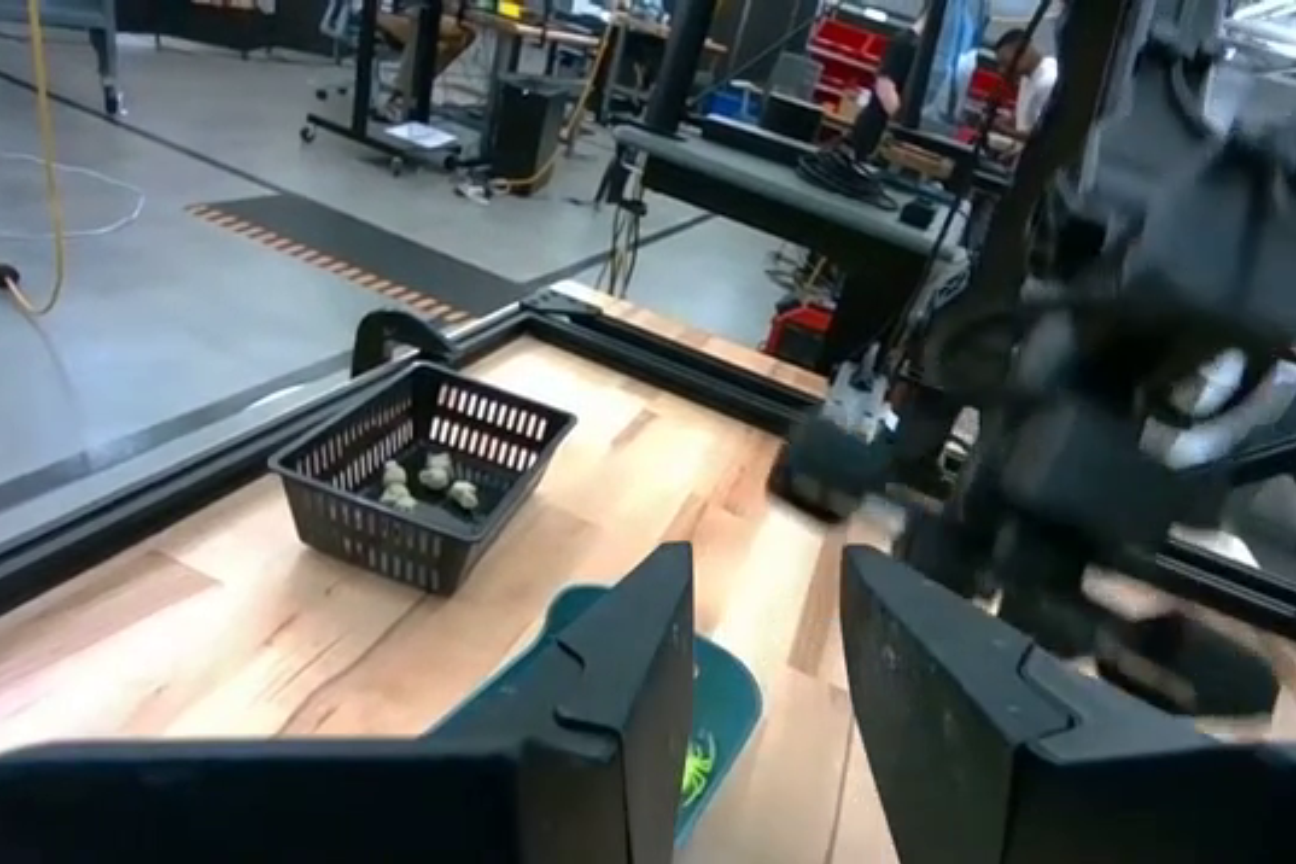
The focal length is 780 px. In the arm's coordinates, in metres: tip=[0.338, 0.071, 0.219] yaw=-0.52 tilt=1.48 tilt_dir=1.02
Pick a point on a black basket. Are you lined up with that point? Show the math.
Black basket: at (433, 413)
Going straight down, the gripper lands: below the image
Offset right in the image ≈ -0.138 m
Offset up in the image ≈ 0.378 m
Image right, in the arm's axes = (cos(yaw), sin(yaw)) = (cos(-0.52), sin(-0.52)) = (0.868, -0.497)
Image up, in the arm's axes = (-sin(yaw), cos(yaw)) = (0.497, 0.868)
Move = offset right * image right + offset up * image up = -0.138 * (0.868, -0.497) + 0.378 * (0.497, 0.868) = (0.068, 0.397) m
Target = tip + move = (0.338, 0.071) + (0.068, 0.397) = (0.406, 0.468) m
Distance to move = sqrt(0.068^2 + 0.397^2) = 0.403 m
Lined up (within 0.02 m)? 0.403 >= 0.02, so no
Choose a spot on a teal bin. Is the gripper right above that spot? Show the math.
Teal bin: at (727, 696)
Going straight down, the gripper lands: below the image
Offset right in the image ≈ 0.053 m
Offset up in the image ≈ 0.167 m
Image right, in the arm's axes = (cos(yaw), sin(yaw)) = (cos(-0.52), sin(-0.52)) = (0.868, -0.497)
Image up, in the arm's axes = (-sin(yaw), cos(yaw)) = (0.497, 0.868)
Move = offset right * image right + offset up * image up = 0.053 * (0.868, -0.497) + 0.167 * (0.497, 0.868) = (0.129, 0.119) m
Target = tip + move = (0.338, 0.071) + (0.129, 0.119) = (0.467, 0.190) m
Distance to move = sqrt(0.129^2 + 0.119^2) = 0.176 m
Lined up (within 0.02 m)? 0.176 >= 0.02, so no
